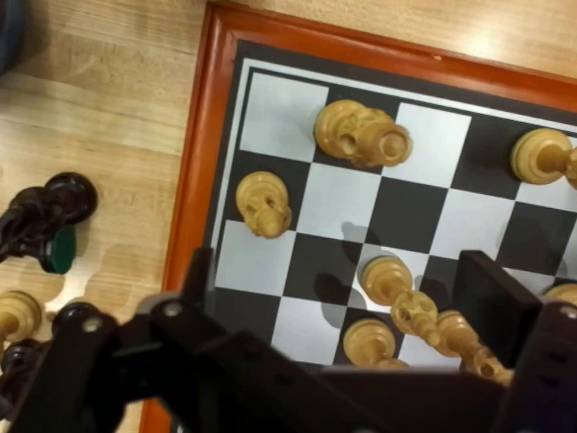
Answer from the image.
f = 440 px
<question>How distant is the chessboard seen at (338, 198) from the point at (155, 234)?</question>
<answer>around 11.1 cm</answer>
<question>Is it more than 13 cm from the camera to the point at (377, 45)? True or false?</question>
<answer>true</answer>
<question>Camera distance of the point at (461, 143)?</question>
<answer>around 25.0 cm</answer>
